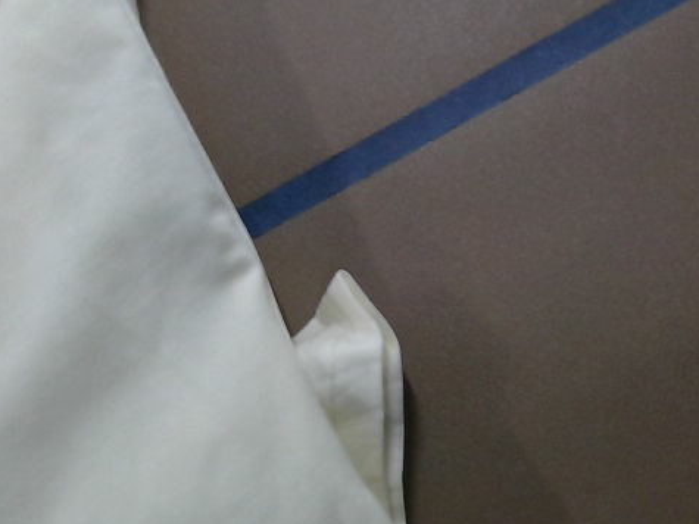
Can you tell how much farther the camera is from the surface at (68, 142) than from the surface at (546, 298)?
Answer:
0.030 m
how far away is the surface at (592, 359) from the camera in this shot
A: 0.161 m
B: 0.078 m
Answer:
A: 0.161 m
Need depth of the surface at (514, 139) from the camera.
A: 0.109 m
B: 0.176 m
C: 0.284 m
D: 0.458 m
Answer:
B: 0.176 m
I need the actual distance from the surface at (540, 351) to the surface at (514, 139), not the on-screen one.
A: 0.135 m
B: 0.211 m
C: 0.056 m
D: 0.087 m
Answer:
C: 0.056 m
